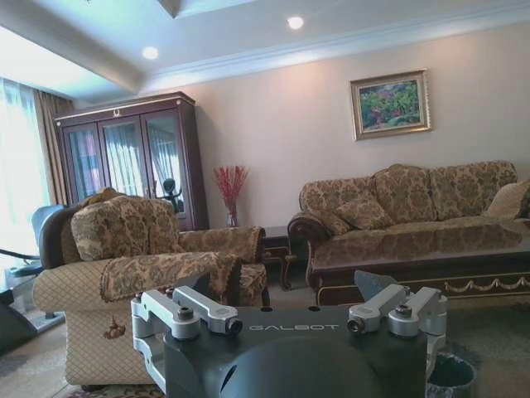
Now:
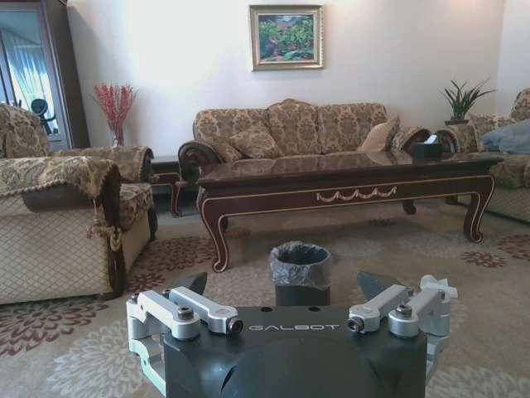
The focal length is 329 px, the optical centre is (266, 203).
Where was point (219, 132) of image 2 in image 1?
[326, 203]
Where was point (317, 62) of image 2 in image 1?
[424, 125]
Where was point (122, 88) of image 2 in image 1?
[236, 168]
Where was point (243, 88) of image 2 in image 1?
[348, 157]
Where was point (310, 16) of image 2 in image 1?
[414, 81]
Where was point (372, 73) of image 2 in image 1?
[491, 128]
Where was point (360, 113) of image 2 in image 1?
[481, 173]
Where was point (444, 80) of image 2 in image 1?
out of view
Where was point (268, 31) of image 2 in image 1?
[370, 101]
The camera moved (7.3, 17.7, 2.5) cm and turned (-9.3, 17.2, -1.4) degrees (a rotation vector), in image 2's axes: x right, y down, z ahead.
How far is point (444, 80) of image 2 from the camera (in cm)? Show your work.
Match in image 1: out of view, so can't triangulate
Estimated depth ≈ 390.0 cm
